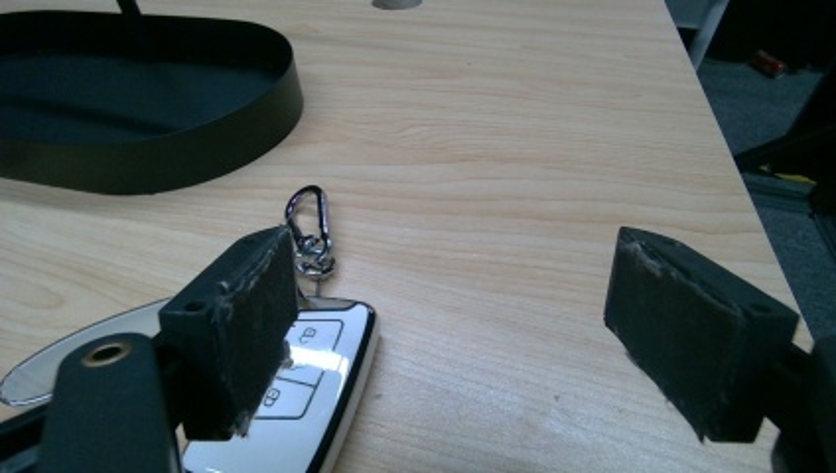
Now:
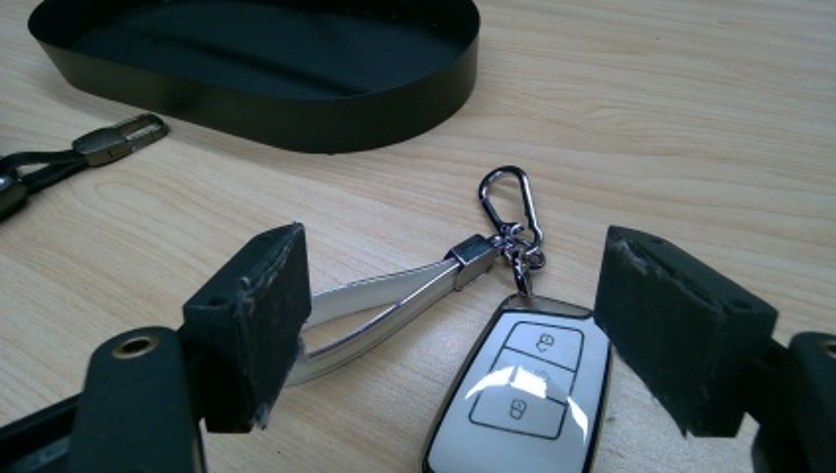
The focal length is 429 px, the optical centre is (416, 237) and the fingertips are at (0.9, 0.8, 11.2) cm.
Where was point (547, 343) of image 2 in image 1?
[309, 336]
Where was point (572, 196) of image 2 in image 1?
[373, 205]
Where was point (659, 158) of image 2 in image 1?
[454, 165]
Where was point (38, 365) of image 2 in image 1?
out of view
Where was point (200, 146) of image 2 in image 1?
[11, 201]
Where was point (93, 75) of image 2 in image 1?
out of view
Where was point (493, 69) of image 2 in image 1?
[320, 102]
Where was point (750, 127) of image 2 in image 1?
[533, 131]
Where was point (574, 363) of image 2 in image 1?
[330, 349]
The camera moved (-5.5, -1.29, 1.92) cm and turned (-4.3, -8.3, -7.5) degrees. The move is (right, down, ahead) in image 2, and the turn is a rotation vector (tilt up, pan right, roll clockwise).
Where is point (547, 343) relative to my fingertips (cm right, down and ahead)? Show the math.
In image 1: (309, 336)
Lens distortion: small
Corrected for the turn = (309, 336) rotated by (4.3, 8.3, 7.5) degrees = (365, 290)
Parallax in x = 365 - 547 = -182 px
Pixels from centre = 365 - 416 = -51 px
Depth = (focal length × move right - pixels from centre × move ahead) / parallax = (429 × (-5.5) - (-51) × 1.92) / (-182) = (-2359.5 - (-97.92)) / (-182) = -2261.58 / (-182) = 12.4 cm
Right of the camera = (x - centre x) × depth / focal length = (547 - 416) × 12.4 / 429 = 3.8 cm
Down from the camera = (y - centre y) × depth / focal length = (343 - 237) × 12.4 / 429 = 3.1 cm
From the fingertips = (right, down, depth) - fingertips = (3.8, 3.1, 12.4) - (0.9, 0.8, 11.2) = (2.9, 2.3, 1.2) cm
Between the fingers? no
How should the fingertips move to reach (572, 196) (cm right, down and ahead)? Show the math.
In image 1: (373, 205)
Lens distortion: small
Corrected for the turn = (373, 205) rotated by (4.3, 8.3, 7.5) degrees = (442, 171)
Parallax in x = 442 - 572 = -130 px
Pixels from centre = 442 - 416 = 26 px
Depth = (focal length × move right - pixels from centre × move ahead) / parallax = (429 × (-5.5) - 26 × 1.92) / (-130) = (-2359.5 - 49.92) / (-130) = -2409.42 / (-130) = 18.5 cm
Right of the camera = (x - centre x) × depth / focal length = (572 - 416) × 18.5 / 429 = 6.7 cm
Down from the camera = (y - centre y) × depth / focal length = (196 - 237) × 18.5 / 429 = -1.8 cm
From the fingertips = (right, down, depth) - fingertips = (6.7, -1.8, 18.5) - (0.9, 0.8, 11.2) = (5.8, -2.6, 7.3) cm
Between the fingers? no
